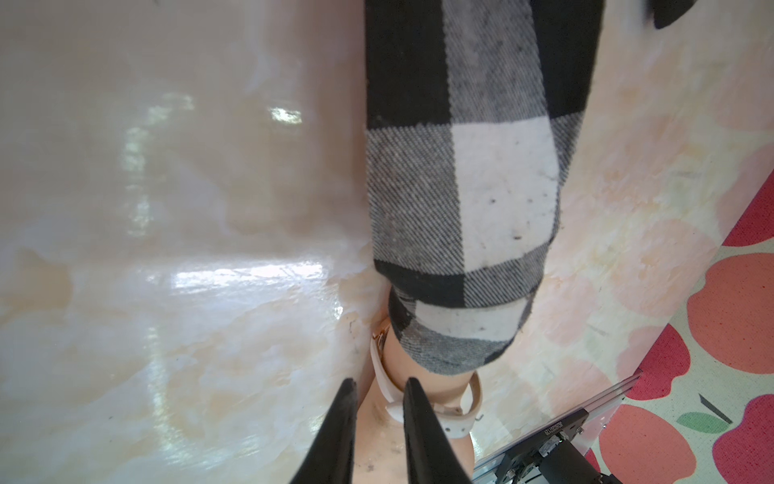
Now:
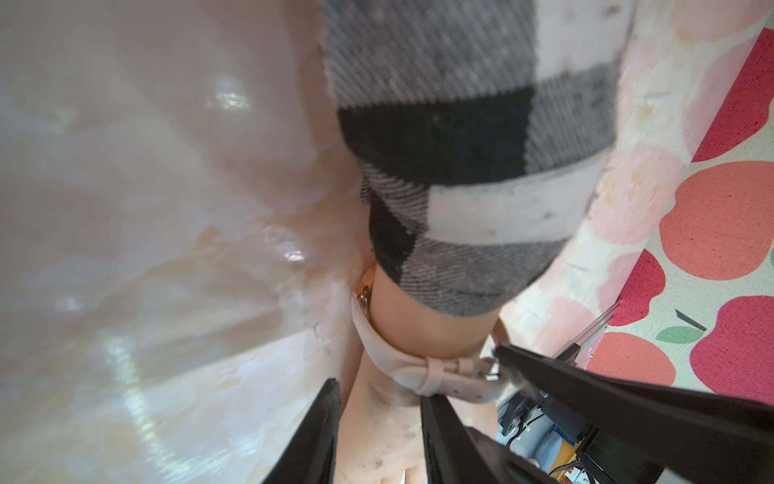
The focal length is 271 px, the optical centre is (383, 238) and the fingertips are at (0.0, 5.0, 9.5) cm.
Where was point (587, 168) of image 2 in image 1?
[506, 308]
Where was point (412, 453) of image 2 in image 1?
[398, 469]
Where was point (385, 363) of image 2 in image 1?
[386, 391]
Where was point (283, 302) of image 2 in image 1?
[327, 333]
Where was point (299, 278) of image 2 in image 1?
[339, 319]
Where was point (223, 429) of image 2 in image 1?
[272, 414]
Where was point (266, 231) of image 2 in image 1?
[324, 288]
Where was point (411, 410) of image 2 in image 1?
[399, 430]
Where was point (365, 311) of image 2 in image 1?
[379, 349]
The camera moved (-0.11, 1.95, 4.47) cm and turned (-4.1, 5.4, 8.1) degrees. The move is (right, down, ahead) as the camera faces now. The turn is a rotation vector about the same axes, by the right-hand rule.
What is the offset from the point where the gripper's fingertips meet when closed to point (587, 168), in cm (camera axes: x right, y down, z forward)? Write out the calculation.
Same point in image 1: (506, 308)
Lens distortion: small
Corrected for the turn = (506, 308) rotated by (4.1, -5.4, -8.1) degrees = (482, 270)
Shift in x = 482 - 587 = -105 px
Pixels from centre = 482 - 383 = 99 px
Depth = (focal length * move right - pixels from centre * move ahead) / shift = (271 * (-0.11) - 99 * 4.47) / (-105) = (-29.81 - 442.53) / (-105) = -472.34 / (-105) = 4.5 cm
Right of the camera = (x - centre x) * depth / focal length = (587 - 383) * 4.5 / 271 = 3.4 cm
Down from the camera = (y - centre y) * depth / focal length = (168 - 238) * 4.5 / 271 = -1.2 cm
From the fingertips = (right, down, depth) - fingertips = (3.4, -1.2, 4.5) - (0.0, 5.0, 9.5) = (3.4, -6.2, -5.0) cm
Between the fingers? no
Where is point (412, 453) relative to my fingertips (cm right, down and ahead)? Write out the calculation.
Same point in image 1: (398, 469)
Lens distortion: small, but non-square pixels can throw off triangulation
Estimated depth ≈ 11.8 cm
Right of the camera ≈ 1.3 cm
Down from the camera ≈ 8.8 cm
From the fingertips = (right, down, depth) - fingertips = (1.3, 8.8, 11.8) - (0.0, 5.0, 9.5) = (1.3, 3.8, 2.3) cm
Between the fingers? no
